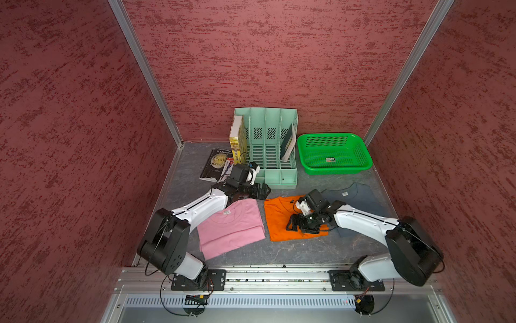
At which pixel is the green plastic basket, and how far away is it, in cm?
(319, 154), 117.1 cm
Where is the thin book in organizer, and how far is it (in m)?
(288, 144), 1.031 m
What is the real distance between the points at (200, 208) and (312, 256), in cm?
54.6
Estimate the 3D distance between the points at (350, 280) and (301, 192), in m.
0.420
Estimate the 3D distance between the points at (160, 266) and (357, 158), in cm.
106.2
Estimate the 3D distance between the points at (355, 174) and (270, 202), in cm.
52.9
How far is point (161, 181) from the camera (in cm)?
107.5
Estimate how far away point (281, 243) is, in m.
0.847
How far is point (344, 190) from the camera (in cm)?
100.0
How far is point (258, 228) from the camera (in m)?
0.864
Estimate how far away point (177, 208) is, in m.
0.496
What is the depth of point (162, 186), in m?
1.079
